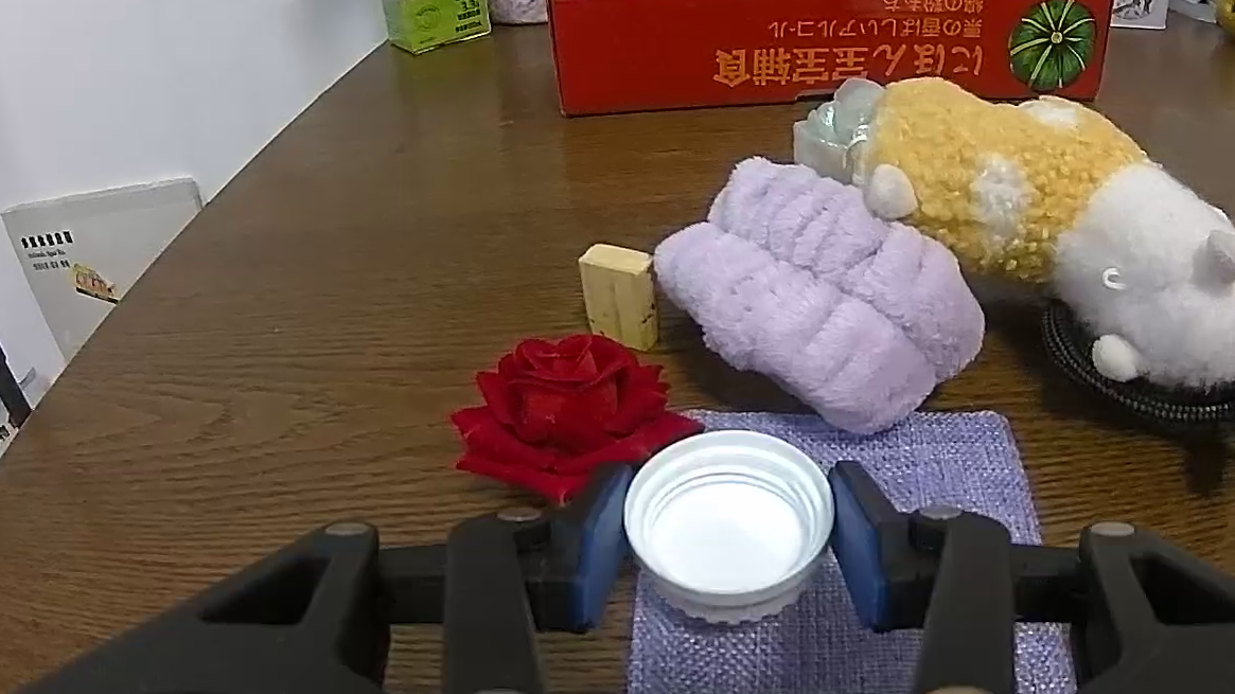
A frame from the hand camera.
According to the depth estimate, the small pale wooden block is 10 inches from the camera.
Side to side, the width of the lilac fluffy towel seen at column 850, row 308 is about 2 inches.
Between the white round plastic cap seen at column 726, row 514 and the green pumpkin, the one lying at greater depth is the green pumpkin.
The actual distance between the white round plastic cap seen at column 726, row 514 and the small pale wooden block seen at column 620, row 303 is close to 4 inches.
